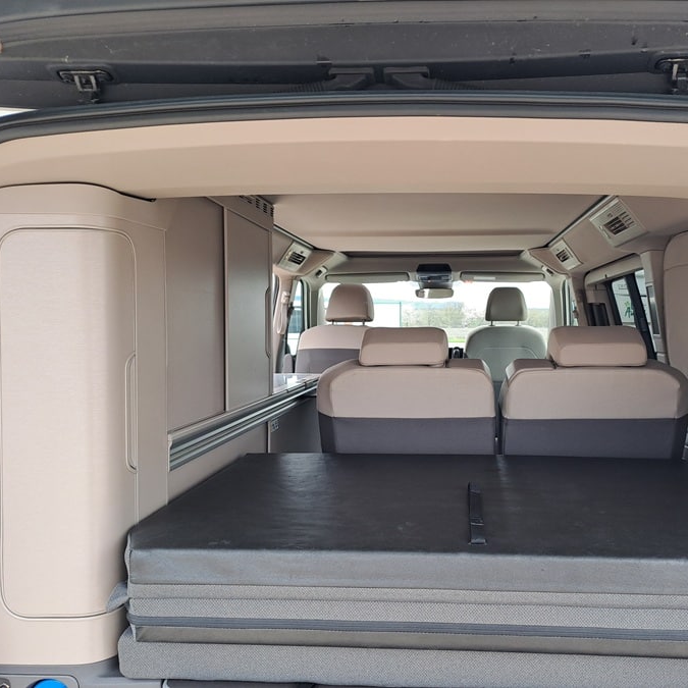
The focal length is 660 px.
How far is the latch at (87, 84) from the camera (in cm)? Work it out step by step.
Opposite edges: (59, 76), (111, 76)
True size ~ 6.7 cm
Size in pixels = 111 - 59 = 52 px
Depth = focal length * true size / size in pixels = 660 * 6.7 / 52 = 85.0 cm
